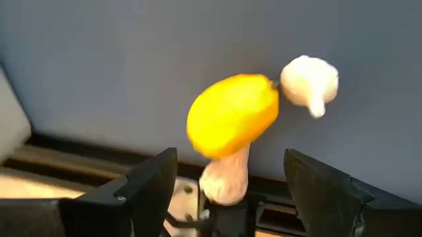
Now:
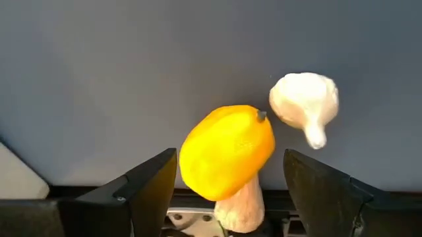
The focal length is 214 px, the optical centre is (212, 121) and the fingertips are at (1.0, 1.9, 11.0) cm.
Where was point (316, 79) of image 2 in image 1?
[324, 64]
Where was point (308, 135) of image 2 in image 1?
[311, 106]
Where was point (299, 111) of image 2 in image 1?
[306, 87]
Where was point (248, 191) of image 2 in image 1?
[238, 162]
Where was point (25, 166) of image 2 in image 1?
[15, 101]
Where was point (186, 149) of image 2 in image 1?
[198, 104]
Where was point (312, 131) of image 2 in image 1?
[315, 103]
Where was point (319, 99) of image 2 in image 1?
[324, 80]
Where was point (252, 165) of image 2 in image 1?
[257, 126]
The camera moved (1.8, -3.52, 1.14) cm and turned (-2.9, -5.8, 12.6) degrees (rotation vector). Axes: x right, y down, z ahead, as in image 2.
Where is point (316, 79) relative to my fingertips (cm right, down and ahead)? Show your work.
Same point in image 1: (324, 64)
Lens distortion: small
Without the rotation = (324, 64) rotated by (2.9, 5.8, -12.6) degrees = (337, 21)
Shift in y = 21 - 79 = -58 px
Pixels from centre = 21 - 121 = -100 px
Depth = (focal length * move down - pixels from centre * move ahead) / shift = (214 * (-3.52) - (-100) * 1.14) / (-58) = (-753.28 - (-114)) / (-58) = -639.28 / (-58) = 11.0 cm
Right of the camera = (x - centre x) * depth / focal length = (316 - 212) * 11.0 / 214 = 5.3 cm
Down from the camera = (y - centre y) * depth / focal length = (79 - 121) * 11.0 / 214 = -2.2 cm
From the fingertips = (right, down, depth) - fingertips = (5.3, -2.2, 11.0) - (1.0, 1.9, 11.0) = (4.3, -4.1, 0.0) cm
Between the fingers? no
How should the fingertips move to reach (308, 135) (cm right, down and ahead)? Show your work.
Same point in image 1: (311, 106)
Lens distortion: small
Without the rotation = (311, 106) rotated by (2.9, 5.8, -12.6) degrees = (332, 69)
Shift in y = 69 - 135 = -66 px
Pixels from centre = 69 - 121 = -52 px
Depth = (focal length * move down - pixels from centre * move ahead) / shift = (214 * (-3.52) - (-52) * 1.14) / (-66) = (-753.28 - (-59.28)) / (-66) = -694 / (-66) = 10.5 cm
Right of the camera = (x - centre x) * depth / focal length = (308 - 212) * 10.5 / 214 = 4.7 cm
Down from the camera = (y - centre y) * depth / focal length = (135 - 121) * 10.5 / 214 = 0.7 cm
From the fingertips = (right, down, depth) - fingertips = (4.7, 0.7, 10.5) - (1.0, 1.9, 11.0) = (3.7, -1.2, -0.5) cm
Between the fingers? maybe
